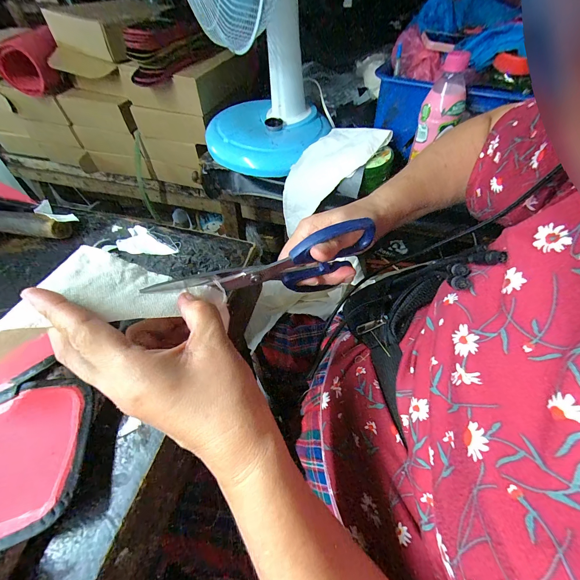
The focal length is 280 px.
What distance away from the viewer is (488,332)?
191 millimetres

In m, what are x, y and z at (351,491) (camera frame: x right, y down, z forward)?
(0.054, 0.177, 0.243)

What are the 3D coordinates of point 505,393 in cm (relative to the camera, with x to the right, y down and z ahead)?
(12.6, 6.1, 16.3)

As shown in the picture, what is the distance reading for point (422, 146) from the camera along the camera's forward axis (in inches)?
17.90

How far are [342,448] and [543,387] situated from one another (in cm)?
16.5

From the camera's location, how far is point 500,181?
10.34 inches

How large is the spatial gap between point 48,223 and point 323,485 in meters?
0.42

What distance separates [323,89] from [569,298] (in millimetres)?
696

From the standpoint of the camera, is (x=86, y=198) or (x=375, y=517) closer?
(x=375, y=517)

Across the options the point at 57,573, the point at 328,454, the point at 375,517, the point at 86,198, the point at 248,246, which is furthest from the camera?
the point at 86,198

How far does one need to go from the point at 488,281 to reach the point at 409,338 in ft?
0.31

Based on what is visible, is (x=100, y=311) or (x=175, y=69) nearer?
(x=100, y=311)

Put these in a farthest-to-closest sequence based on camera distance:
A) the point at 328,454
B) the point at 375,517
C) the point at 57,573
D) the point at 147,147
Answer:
the point at 147,147 → the point at 328,454 → the point at 375,517 → the point at 57,573

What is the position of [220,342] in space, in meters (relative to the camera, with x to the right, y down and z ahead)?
(-0.042, 0.032, 0.168)

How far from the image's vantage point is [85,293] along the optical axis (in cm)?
17.7

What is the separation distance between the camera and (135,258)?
32.0 centimetres

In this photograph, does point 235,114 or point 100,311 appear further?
point 235,114

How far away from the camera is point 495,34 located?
44.2 centimetres

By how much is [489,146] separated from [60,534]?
1.594ft

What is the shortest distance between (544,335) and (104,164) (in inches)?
45.94

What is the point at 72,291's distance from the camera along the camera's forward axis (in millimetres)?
175

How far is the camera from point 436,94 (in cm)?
40.9

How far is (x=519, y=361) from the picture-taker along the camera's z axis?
16.8 centimetres
